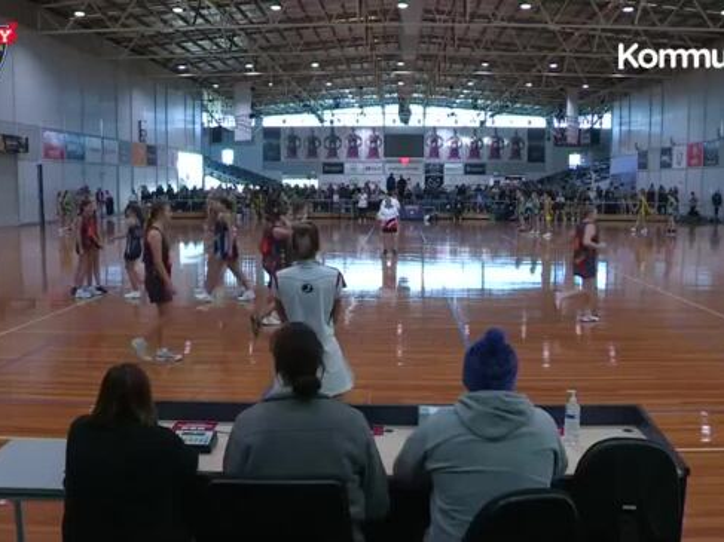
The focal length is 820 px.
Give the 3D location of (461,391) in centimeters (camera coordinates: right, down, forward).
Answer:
(82, 99, 671)

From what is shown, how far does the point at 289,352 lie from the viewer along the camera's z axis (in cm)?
287

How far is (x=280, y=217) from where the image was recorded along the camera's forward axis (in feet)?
33.9

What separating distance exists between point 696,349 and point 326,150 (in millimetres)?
42909

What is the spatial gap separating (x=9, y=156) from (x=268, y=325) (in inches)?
842

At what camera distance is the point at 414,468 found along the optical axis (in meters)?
2.71

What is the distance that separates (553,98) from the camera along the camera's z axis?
5477cm

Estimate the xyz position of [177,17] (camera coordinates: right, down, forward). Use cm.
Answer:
(-735, -1014, 3275)

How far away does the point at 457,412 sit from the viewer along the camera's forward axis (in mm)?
2689

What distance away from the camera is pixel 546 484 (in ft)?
8.64

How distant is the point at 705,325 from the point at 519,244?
1267 centimetres

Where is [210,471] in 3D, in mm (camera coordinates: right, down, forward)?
(-557, 738, 3016)

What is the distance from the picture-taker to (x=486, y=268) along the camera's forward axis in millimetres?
16071

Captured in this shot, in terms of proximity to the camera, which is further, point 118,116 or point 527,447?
point 118,116

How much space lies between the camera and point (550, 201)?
32144mm

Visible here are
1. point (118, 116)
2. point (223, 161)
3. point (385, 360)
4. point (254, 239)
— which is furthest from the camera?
point (223, 161)

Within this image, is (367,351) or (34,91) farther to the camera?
(34,91)

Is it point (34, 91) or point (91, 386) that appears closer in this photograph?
point (91, 386)

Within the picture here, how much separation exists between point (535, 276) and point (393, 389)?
830 centimetres

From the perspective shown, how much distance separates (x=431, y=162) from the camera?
51.3 m

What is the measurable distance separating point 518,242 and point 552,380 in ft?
53.1

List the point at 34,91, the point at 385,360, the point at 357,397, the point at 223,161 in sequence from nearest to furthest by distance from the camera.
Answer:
the point at 357,397, the point at 385,360, the point at 34,91, the point at 223,161

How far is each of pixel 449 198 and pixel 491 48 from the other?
8.48 m
